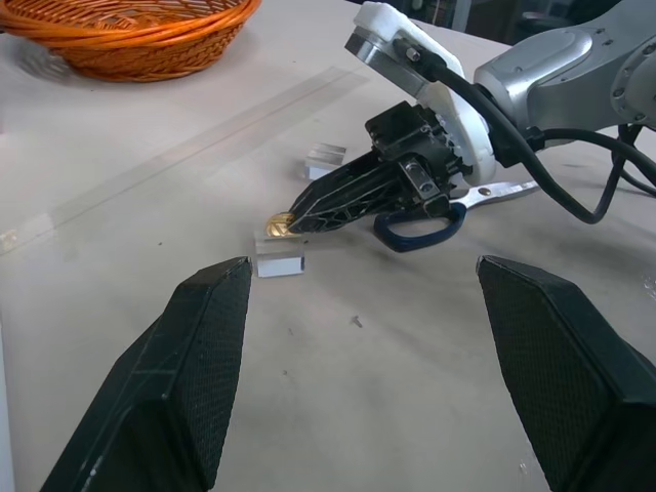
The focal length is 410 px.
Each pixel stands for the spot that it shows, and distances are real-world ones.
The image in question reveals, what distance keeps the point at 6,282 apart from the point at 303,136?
250mm

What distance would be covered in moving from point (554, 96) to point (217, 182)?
0.236 metres

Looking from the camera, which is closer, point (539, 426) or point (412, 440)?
point (539, 426)

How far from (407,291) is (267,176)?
15.2cm

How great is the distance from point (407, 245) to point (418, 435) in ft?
0.404

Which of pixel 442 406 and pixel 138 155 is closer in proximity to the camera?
pixel 442 406

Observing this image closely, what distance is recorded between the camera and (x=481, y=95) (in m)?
0.191

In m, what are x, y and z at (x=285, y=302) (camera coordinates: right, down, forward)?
(-0.025, 0.032, 0.241)

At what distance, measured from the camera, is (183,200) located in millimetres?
303

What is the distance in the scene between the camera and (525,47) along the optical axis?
225 mm

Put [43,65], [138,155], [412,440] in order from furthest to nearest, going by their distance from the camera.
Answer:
[43,65] → [138,155] → [412,440]

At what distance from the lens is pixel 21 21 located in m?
0.366

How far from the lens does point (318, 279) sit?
0.834 feet

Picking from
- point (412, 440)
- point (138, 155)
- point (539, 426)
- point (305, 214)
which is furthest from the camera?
point (138, 155)

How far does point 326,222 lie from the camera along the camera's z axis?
24.7cm

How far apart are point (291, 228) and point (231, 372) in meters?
0.172

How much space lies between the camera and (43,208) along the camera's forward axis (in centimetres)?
29.1

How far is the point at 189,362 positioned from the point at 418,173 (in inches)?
6.95

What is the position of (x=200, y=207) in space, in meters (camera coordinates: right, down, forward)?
(-0.095, -0.031, 0.298)

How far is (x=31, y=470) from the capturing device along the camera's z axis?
173mm

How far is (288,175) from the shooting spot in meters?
0.329

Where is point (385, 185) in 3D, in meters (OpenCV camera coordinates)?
(0.033, -0.036, 0.228)

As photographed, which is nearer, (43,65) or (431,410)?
(431,410)
